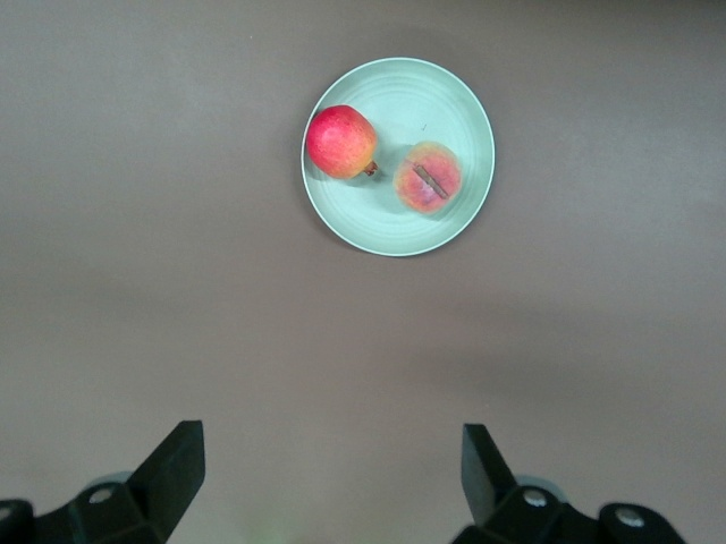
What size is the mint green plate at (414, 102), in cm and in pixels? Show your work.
Actual size ~ 22.7 cm
Opposite edges: (398, 58), (398, 255)
Size in the image = 255 - 58 = 197 px
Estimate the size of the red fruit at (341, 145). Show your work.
Actual size ~ 7.5 cm
Opposite edges: (340, 105), (342, 178)
Size in the image = sqrt((342 - 340)**2 + (178 - 105)**2) = 73 px
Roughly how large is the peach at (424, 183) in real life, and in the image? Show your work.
Actual size ~ 7.3 cm
Opposite edges: (409, 205), (449, 150)
Size in the image = sqrt((449 - 409)**2 + (205 - 150)**2) = 68 px
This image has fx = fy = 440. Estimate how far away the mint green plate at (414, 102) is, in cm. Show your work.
Depth = focal length * actual size / size in the image = 440 * 22.7 / 197 = 50.7 cm
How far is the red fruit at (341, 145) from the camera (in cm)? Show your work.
Depth = focal length * actual size / size in the image = 440 * 7.5 / 73 = 45.2 cm
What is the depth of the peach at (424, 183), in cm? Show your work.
Depth = focal length * actual size / size in the image = 440 * 7.3 / 68 = 47.2 cm
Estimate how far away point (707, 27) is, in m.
0.51
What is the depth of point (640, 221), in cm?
55.0
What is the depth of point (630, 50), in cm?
50.8
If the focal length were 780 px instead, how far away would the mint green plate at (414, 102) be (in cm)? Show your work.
Depth = focal length * actual size / size in the image = 780 * 22.7 / 197 = 89.9 cm
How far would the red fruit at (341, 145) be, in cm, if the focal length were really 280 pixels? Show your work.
Depth = focal length * actual size / size in the image = 280 * 7.5 / 73 = 28.8 cm
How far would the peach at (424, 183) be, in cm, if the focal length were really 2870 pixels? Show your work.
Depth = focal length * actual size / size in the image = 2870 * 7.3 / 68 = 308.1 cm
